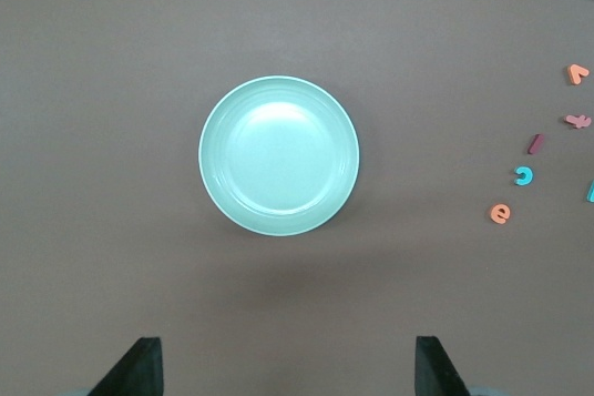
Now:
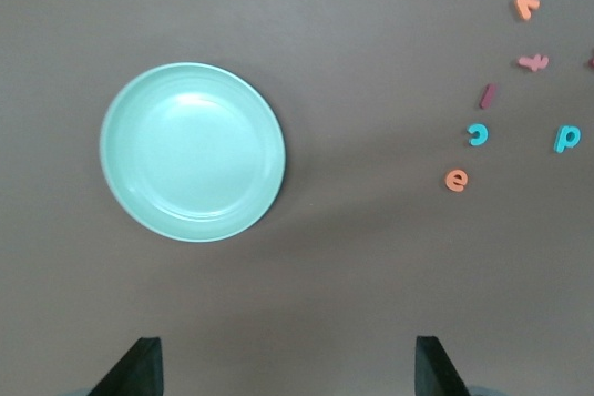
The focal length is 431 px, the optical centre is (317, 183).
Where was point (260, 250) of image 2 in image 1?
[318, 251]
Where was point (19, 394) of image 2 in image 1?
[68, 357]
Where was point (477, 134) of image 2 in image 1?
[523, 176]
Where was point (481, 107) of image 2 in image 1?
[529, 152]
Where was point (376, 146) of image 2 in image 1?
[434, 174]
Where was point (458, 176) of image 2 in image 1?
[502, 210]
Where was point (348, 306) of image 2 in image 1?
[387, 316]
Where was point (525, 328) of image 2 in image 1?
[544, 361]
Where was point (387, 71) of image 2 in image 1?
[453, 110]
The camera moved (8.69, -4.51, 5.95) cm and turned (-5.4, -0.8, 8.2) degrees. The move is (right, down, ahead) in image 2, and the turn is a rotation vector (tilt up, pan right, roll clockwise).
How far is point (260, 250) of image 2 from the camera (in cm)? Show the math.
In image 1: (318, 251)
Lens distortion: small
Without the rotation = (318, 251) rotated by (5.4, 0.8, -8.2) degrees = (331, 209)
Disparity in x = 331 - 260 = 71 px
Pixels from centre = 331 - 317 = 14 px
Depth = (focal length · move right - pixels from centre · move ahead) / disparity = (431 · 8.69 - 14 · 5.95) / 71 = (3745.39 - 83.3) / 71 = 3662.09 / 71 = 51.6 cm
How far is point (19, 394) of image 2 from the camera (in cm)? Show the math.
In image 1: (68, 357)
Lens distortion: small
Without the rotation = (68, 357) rotated by (5.4, 0.8, -8.2) degrees = (108, 342)
Disparity in x = 108 - 19 = 89 px
Pixels from centre = 108 - 317 = -209 px
Depth = (focal length · move right - pixels from centre · move ahead) / disparity = (431 · 8.69 - (-209) · 5.95) / 89 = (3745.39 - (-1243.55)) / 89 = 4988.94 / 89 = 56.1 cm
